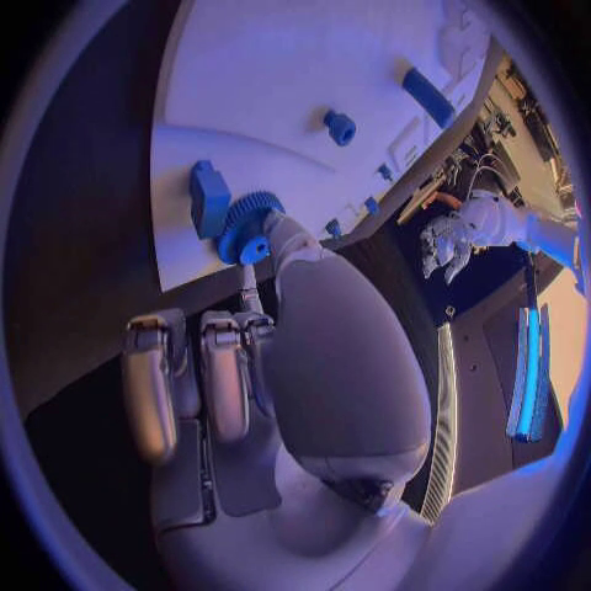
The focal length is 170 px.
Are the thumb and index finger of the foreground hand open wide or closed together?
Closed together in a pinch

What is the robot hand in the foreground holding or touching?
It is pinching a blue toothed gear.

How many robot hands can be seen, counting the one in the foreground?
There are two robot hands.

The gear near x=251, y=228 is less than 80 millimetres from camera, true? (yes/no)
No

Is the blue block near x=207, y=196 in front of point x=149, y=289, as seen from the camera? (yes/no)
Yes

